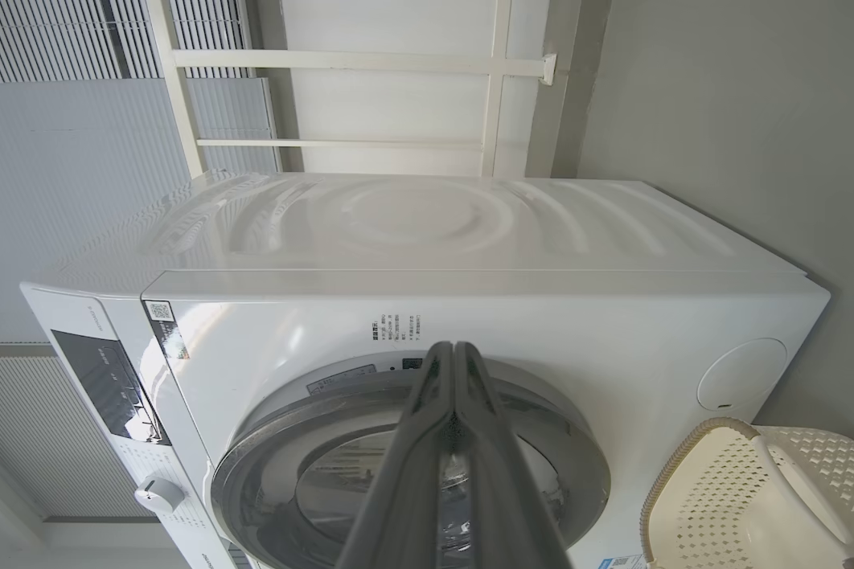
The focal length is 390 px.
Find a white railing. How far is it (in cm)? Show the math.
Pixel: (494, 65)
Edge pixels: (167, 88), (502, 88)
Apparent span = 502 - 167 = 335 px
True span: about 77.5 cm
Depth = focal length * true span / apparent span = 390 * 77.5 / 335 = 90.2 cm
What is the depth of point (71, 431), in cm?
127.0
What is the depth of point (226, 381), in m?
0.380
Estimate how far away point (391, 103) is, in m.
1.023
